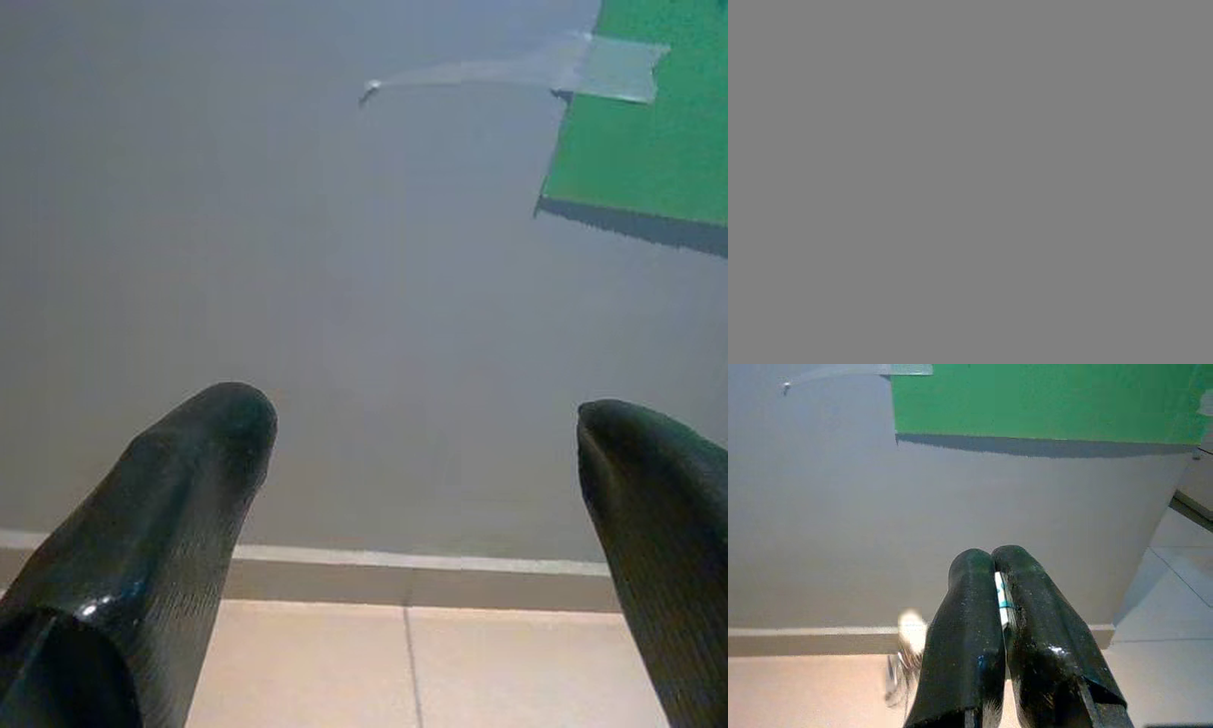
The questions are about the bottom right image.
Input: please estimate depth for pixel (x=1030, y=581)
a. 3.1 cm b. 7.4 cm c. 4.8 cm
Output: b.
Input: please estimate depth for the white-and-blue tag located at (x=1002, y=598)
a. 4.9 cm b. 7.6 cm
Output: b.
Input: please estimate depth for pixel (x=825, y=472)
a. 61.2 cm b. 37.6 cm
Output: a.
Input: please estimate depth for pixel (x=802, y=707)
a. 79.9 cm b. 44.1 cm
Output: a.
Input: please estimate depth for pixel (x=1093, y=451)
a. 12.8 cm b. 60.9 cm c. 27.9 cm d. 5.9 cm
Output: b.
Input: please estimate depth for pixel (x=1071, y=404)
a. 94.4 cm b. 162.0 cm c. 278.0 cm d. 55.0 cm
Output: d.
